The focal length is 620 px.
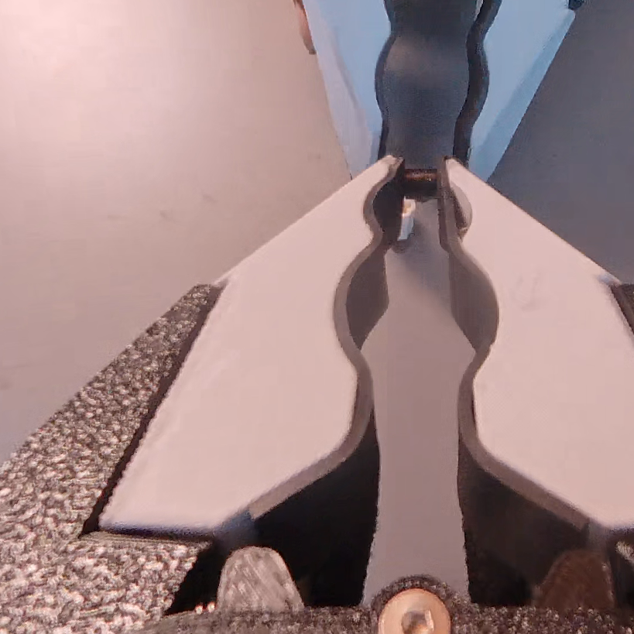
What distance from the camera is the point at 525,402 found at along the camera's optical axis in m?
0.08

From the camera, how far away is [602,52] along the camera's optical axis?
0.683 feet

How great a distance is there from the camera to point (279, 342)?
90mm

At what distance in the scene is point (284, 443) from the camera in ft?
0.25

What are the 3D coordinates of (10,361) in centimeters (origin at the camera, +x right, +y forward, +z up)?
(-8.0, 19.2, -0.9)

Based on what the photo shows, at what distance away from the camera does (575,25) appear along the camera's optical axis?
0.697 feet

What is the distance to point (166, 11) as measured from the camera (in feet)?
0.74

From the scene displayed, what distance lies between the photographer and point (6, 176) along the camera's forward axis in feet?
0.69

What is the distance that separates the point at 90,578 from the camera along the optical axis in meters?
0.07

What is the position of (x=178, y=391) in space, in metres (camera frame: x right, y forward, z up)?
(-0.016, 0.085, -0.008)

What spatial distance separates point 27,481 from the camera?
7.8 centimetres
